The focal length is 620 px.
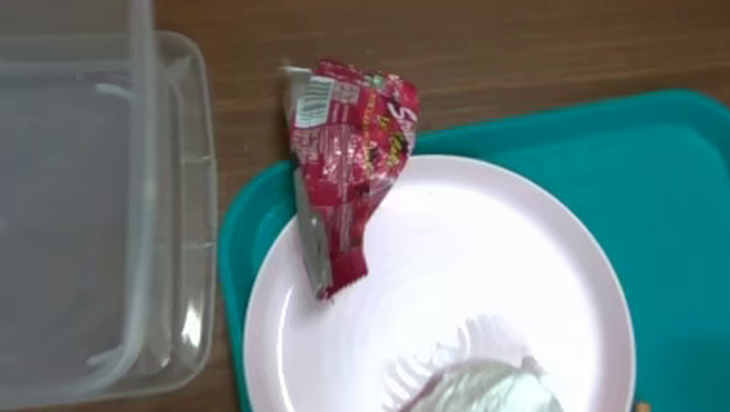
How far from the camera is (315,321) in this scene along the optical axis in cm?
30.0

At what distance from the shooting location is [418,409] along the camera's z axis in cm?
27.4

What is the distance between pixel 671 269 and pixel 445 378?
5.69 inches

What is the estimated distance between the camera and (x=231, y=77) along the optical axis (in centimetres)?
34.6

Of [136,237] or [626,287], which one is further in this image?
[626,287]

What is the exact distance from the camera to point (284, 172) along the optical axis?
0.315 metres

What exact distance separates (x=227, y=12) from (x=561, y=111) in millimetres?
195

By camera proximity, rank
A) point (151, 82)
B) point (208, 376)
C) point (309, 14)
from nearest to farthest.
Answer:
point (151, 82), point (208, 376), point (309, 14)

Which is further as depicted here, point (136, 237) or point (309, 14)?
point (309, 14)

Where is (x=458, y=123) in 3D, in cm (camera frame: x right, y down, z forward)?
(5.2, -4.6, 34.7)

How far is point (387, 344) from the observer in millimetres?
301

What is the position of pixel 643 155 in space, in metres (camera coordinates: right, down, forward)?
(0.158, -0.028, 0.347)

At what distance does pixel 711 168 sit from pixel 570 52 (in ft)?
0.345

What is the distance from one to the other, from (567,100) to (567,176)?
49 millimetres

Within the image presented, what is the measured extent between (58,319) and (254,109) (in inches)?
5.68

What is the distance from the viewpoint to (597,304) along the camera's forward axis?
30.4cm

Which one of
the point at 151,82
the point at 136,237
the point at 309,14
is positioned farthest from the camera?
the point at 309,14

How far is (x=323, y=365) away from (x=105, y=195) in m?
0.141

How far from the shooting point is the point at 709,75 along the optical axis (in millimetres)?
372

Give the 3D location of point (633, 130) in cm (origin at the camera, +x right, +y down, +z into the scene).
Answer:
(15.4, -4.3, 35.1)

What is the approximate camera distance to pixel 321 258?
272 mm

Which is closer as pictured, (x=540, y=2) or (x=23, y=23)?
(x=23, y=23)

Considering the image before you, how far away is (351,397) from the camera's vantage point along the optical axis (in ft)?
0.956
